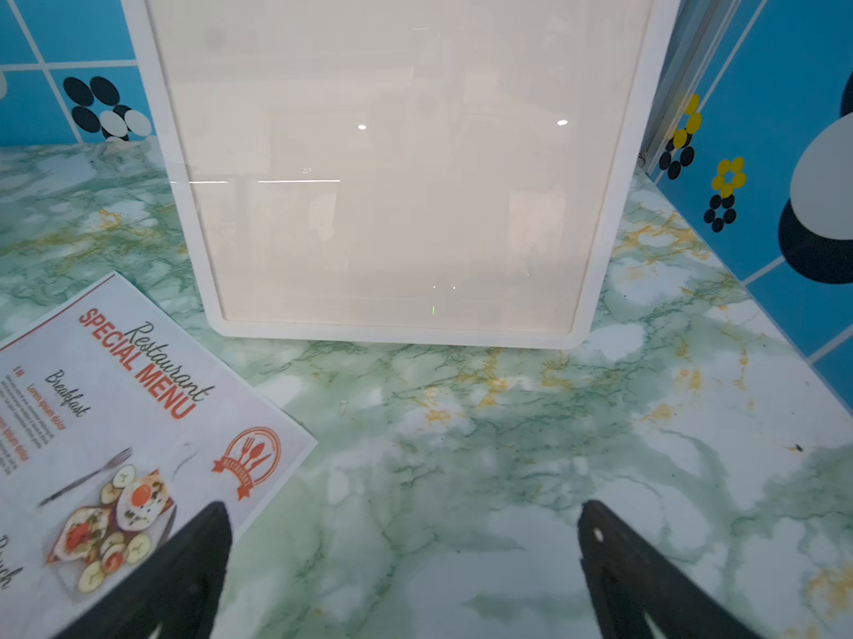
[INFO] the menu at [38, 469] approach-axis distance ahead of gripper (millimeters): 63
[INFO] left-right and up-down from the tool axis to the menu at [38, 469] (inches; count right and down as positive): (-6.9, 2.1)
